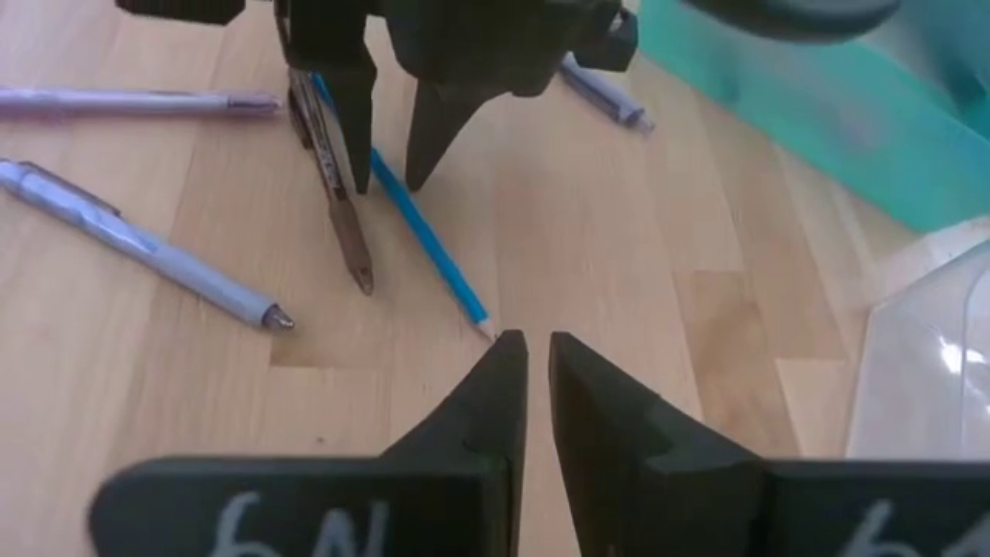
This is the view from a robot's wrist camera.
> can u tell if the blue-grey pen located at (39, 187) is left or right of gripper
left
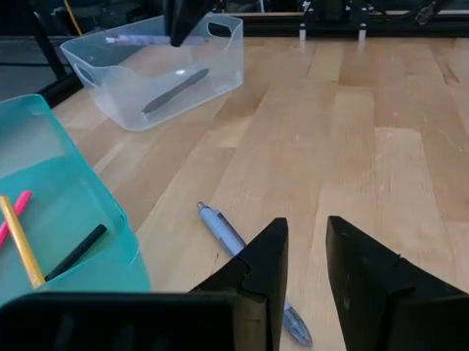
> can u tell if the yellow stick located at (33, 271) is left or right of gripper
left
